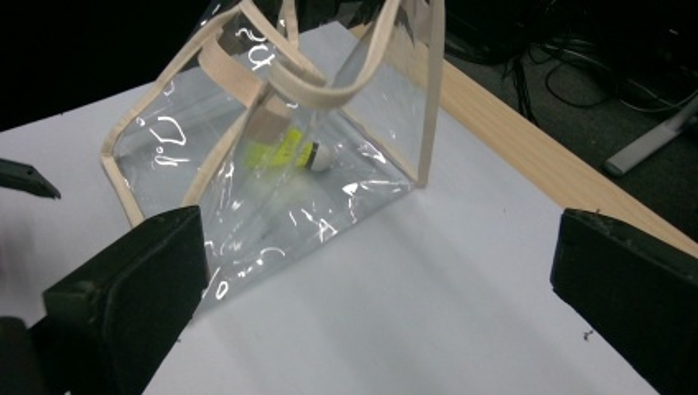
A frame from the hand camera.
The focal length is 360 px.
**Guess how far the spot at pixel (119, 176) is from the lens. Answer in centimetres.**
~34.4 centimetres

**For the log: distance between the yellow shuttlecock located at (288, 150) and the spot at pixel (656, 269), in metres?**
~0.322 metres

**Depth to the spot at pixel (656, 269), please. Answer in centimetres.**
~6.5 centimetres

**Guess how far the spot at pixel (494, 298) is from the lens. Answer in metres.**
~0.294 metres

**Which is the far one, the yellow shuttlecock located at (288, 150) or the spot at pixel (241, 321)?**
the yellow shuttlecock located at (288, 150)

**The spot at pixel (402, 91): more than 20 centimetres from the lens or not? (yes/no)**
yes

